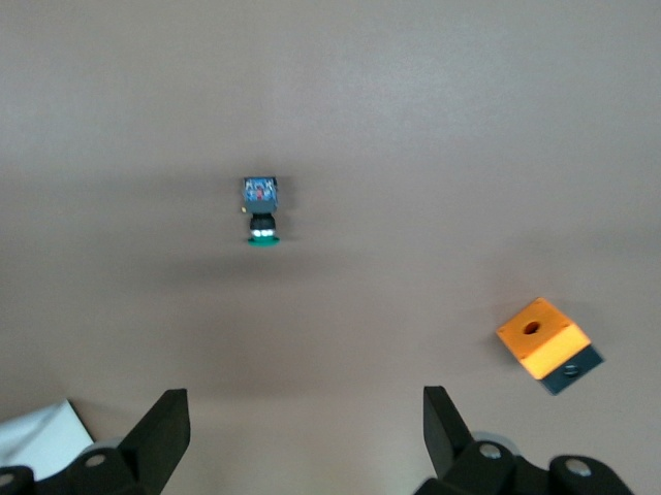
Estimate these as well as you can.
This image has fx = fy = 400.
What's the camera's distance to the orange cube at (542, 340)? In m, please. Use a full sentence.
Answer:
Along the camera's viewing axis, the orange cube at (542, 340) is 0.445 m out.
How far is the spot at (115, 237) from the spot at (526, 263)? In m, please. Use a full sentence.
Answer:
The spot at (115, 237) and the spot at (526, 263) sit about 0.502 m from each other.
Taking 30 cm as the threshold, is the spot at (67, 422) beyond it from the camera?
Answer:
Yes
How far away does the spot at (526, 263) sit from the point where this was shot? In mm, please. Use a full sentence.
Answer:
The spot at (526, 263) has a depth from the camera of 488 mm.
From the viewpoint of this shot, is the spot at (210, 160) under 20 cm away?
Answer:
No
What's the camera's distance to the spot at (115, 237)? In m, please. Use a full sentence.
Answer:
The spot at (115, 237) lies at roughly 0.481 m from the camera.
